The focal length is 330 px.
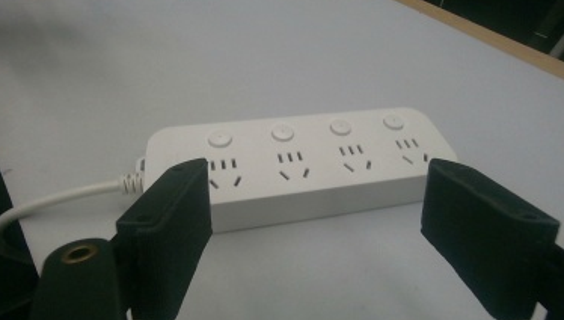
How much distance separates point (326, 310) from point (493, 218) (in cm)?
12.9

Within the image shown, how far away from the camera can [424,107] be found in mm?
317

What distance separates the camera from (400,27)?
0.43 m

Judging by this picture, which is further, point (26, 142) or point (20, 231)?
point (26, 142)

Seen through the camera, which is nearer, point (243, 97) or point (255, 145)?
point (255, 145)

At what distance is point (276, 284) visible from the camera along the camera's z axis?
186 mm

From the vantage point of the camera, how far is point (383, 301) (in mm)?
186

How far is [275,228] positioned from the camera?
21.1cm

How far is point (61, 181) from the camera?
0.22 meters

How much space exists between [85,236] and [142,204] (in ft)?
0.50

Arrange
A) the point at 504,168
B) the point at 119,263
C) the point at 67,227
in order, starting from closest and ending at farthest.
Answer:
the point at 119,263, the point at 67,227, the point at 504,168

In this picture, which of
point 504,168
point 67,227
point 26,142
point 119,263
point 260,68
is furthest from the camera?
point 260,68

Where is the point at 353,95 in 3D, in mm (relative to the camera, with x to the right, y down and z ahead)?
(70, -63, 320)

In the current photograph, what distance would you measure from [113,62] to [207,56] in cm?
9.1

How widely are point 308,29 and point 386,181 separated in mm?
271

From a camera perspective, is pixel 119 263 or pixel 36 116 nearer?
pixel 119 263

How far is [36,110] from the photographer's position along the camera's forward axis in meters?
0.26

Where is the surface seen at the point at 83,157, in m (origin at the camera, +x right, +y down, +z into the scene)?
(-0.143, -0.002, 0.235)

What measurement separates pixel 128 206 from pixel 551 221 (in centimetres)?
21.2

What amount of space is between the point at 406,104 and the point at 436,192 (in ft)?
0.81

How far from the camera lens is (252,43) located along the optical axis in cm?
37.2

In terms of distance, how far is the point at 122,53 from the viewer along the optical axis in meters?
0.33

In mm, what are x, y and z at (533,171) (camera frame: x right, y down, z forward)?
(210, 9, 274)
